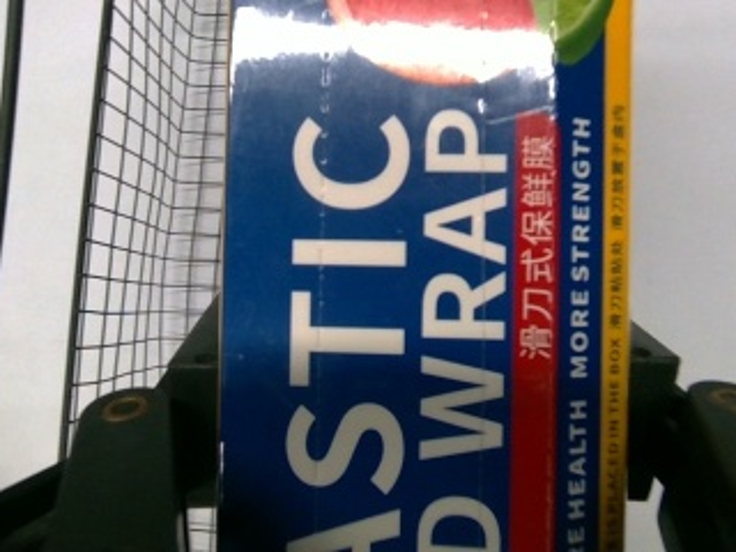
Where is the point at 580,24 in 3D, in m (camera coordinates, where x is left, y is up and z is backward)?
(-0.027, 0.032, -0.064)

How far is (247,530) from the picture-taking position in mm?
64

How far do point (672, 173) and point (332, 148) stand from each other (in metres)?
0.219

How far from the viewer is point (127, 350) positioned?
25.3 centimetres

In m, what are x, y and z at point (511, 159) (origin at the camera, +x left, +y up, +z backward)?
(-0.018, 0.015, -0.064)

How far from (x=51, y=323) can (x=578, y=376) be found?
10.81 inches

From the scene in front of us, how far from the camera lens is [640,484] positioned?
0.074 metres

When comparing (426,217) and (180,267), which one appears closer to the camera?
(426,217)

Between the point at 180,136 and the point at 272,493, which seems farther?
the point at 180,136

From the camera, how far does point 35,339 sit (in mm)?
259

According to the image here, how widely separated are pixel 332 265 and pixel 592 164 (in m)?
0.036

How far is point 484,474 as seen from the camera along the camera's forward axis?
0.218 feet

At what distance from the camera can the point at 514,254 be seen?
2.54 inches

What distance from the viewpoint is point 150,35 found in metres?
0.270

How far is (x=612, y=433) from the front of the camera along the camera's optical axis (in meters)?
0.066

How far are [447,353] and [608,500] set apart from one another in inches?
1.11

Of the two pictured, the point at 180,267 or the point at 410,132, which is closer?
the point at 410,132

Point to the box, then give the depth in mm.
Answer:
[389,288], 66 mm
